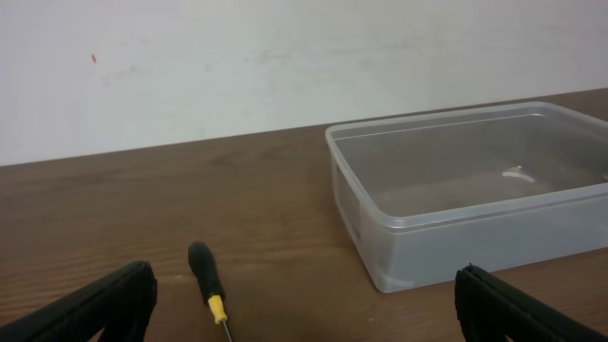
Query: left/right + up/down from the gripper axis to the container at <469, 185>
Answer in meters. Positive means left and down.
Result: (-0.223, 0.130)
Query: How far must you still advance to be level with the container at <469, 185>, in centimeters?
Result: 29.8
